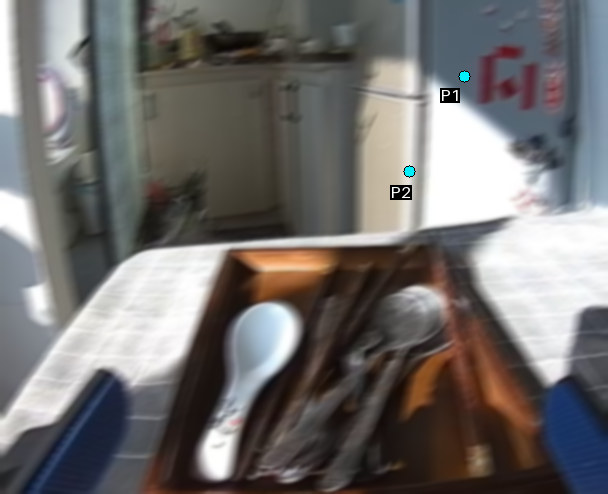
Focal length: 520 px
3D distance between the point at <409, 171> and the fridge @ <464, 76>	22.3 centimetres.
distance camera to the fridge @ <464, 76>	95.6 centimetres.
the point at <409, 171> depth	101.3 centimetres.
